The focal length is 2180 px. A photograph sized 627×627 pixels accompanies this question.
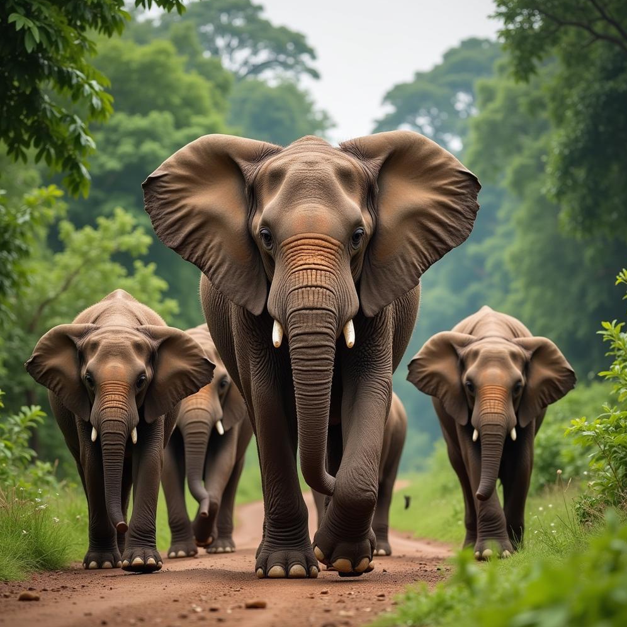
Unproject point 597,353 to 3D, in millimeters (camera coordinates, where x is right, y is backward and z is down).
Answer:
(9080, -69692, 1277)

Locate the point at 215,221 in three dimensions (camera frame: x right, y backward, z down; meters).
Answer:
(-0.81, -18.08, -0.76)

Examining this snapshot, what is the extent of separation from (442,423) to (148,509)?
285 inches

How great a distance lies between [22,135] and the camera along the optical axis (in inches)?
1089

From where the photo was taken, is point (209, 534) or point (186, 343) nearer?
point (186, 343)

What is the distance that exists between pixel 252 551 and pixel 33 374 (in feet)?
24.9

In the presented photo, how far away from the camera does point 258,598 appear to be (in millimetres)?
13592

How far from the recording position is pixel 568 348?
243 ft

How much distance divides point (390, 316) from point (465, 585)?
792 cm

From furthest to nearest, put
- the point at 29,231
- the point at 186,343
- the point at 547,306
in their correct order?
the point at 547,306, the point at 29,231, the point at 186,343

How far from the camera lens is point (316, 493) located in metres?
27.1

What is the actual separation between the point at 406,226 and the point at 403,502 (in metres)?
40.5

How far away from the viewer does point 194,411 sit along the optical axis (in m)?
27.7

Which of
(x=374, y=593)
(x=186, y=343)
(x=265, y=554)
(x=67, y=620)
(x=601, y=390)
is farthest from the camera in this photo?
(x=601, y=390)

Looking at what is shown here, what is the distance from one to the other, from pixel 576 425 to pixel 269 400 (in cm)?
286

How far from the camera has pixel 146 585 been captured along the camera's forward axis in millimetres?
16123

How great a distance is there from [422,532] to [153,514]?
17.8m

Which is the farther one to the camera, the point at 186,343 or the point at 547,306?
the point at 547,306

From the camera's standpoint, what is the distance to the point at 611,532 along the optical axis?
920 centimetres

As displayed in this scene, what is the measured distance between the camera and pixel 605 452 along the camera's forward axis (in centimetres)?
1838

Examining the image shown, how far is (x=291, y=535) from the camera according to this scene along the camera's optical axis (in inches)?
674

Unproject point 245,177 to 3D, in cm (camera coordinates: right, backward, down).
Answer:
(-56, -1802, -113)
